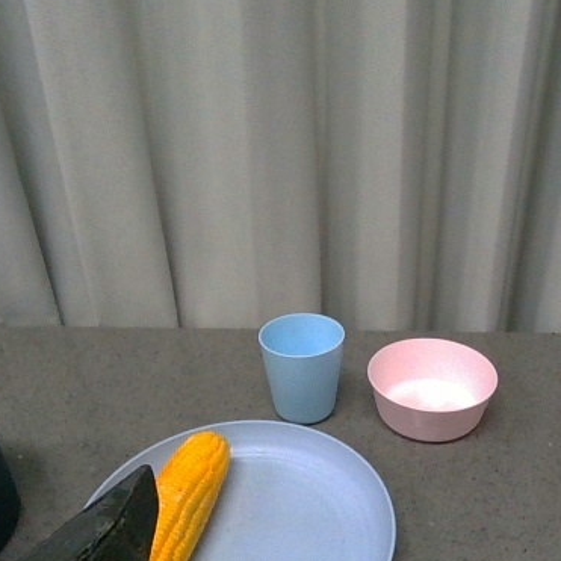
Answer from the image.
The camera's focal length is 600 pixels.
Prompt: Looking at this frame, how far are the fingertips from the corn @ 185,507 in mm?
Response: 345 millimeters

